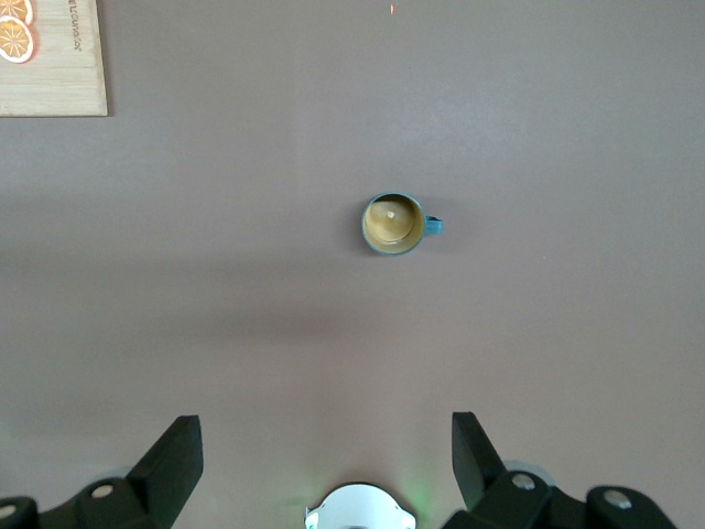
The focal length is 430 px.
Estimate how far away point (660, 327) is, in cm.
65.1
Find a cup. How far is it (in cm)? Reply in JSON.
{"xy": [394, 220], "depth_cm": 63.1}
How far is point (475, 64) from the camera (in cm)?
58.9
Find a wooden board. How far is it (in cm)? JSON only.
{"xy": [60, 83], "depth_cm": 60.8}
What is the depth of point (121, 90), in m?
0.616
